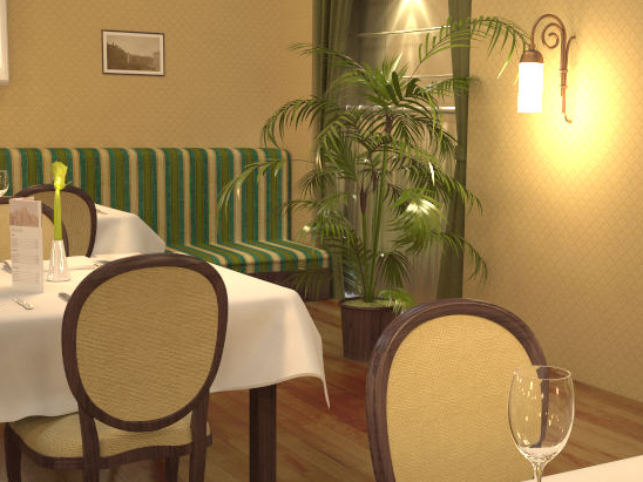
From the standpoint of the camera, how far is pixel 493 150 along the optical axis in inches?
222

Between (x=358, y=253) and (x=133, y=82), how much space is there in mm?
2655

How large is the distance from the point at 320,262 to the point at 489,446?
525cm

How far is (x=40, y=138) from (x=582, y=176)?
12.3 feet

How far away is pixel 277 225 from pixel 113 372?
5.10 metres

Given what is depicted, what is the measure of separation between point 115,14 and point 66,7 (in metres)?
0.33

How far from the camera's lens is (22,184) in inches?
270

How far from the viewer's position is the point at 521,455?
2.04 metres

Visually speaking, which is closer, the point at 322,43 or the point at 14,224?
the point at 14,224

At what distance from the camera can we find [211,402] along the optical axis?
4.71 metres

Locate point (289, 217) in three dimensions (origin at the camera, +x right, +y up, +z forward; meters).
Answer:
(-0.24, 0.17, 7.79)

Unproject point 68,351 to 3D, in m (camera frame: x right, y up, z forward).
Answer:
(-0.62, -0.27, 2.60)

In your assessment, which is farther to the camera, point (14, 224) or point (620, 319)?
point (620, 319)

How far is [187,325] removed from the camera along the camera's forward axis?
274 centimetres

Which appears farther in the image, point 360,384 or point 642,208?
point 360,384

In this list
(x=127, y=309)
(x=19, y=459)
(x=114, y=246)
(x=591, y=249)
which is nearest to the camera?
(x=127, y=309)

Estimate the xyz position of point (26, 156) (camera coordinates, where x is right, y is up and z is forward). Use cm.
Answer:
(-188, 54, 685)

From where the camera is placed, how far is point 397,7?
6.83 metres

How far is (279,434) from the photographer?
167 inches

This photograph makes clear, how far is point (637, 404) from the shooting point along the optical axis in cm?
469

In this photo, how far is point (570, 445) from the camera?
411 centimetres

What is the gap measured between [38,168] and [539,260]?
3380 mm

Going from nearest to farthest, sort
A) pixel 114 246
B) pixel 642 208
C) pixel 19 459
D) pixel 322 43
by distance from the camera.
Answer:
1. pixel 19 459
2. pixel 642 208
3. pixel 114 246
4. pixel 322 43
